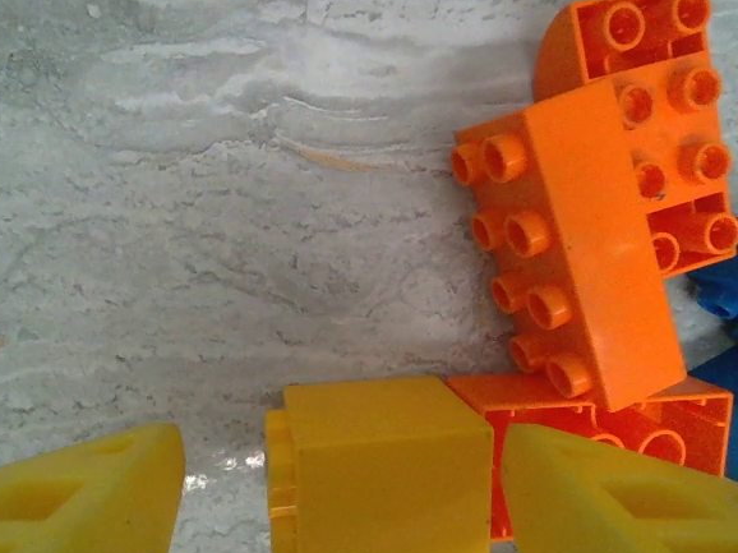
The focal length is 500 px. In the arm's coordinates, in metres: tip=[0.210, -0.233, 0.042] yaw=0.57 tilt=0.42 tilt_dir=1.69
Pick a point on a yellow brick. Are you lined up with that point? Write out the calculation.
Yellow brick: at (381, 469)
Spot straight below the gripper: (342, 452)
Gap right in the picture ≈ 0.007 m
Gap up in the picture ≈ -0.002 m
Picture right, in the arm's axes = (cos(yaw), sin(yaw)) = (cos(0.57), sin(0.57)) = (0.842, 0.540)
Picture up, in the arm's axes = (-sin(yaw), cos(yaw)) = (-0.540, 0.842)
Move = gap right × picture right + gap up × picture up = 0.007 × (0.842, 0.540) + (-0.002) × (-0.540, 0.842) = (0.007, 0.002) m
Goal = tip + move = (0.210, -0.233) + (0.007, 0.002) = (0.217, -0.231) m
Distance to move = √(0.007² + 0.002²) = 0.007 m
Lined up (within 0.02 m)? 0.007 < 0.02, so yes
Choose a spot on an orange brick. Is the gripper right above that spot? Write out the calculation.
Orange brick: at (579, 257)
Spot straight below the gripper: (342, 452)
Gap right in the picture ≈ 0.046 m
Gap up in the picture ≈ 0.036 m
Picture right, in the arm's axes = (cos(yaw), sin(yaw)) = (cos(0.57), sin(0.57)) = (0.842, 0.540)
Picture up, in the arm's axes = (-sin(yaw), cos(yaw)) = (-0.540, 0.842)
Move = gap right × picture right + gap up × picture up = 0.046 × (0.842, 0.540) + 0.036 × (-0.540, 0.842) = (0.019, 0.055) m
Goal = tip + move = (0.210, -0.233) + (0.019, 0.055) = (0.229, -0.178) m
Distance to move = √(0.019² + 0.055²) = 0.058 m
Lined up (within 0.02 m)? 0.058 ≥ 0.02, so no
